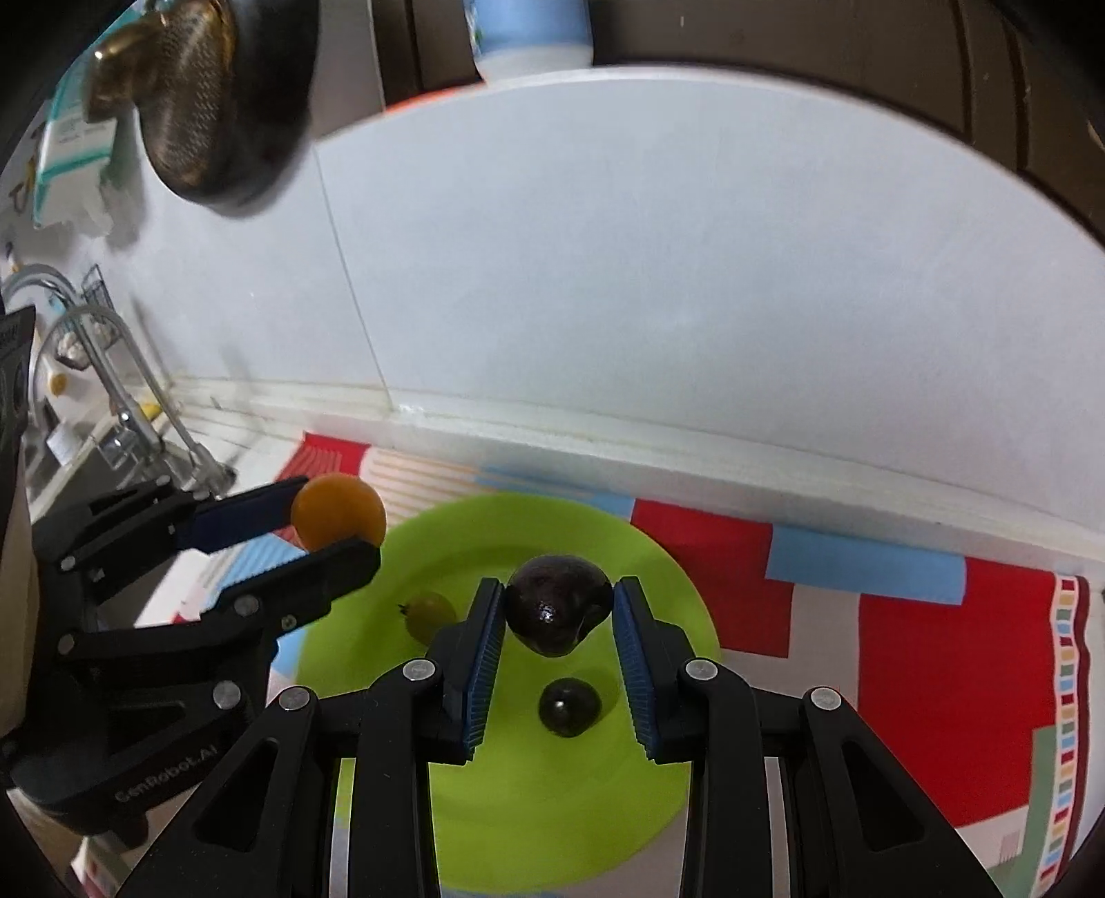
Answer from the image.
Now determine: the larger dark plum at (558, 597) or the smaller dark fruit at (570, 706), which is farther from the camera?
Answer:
The smaller dark fruit
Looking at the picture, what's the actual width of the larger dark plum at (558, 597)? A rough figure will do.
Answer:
29 mm
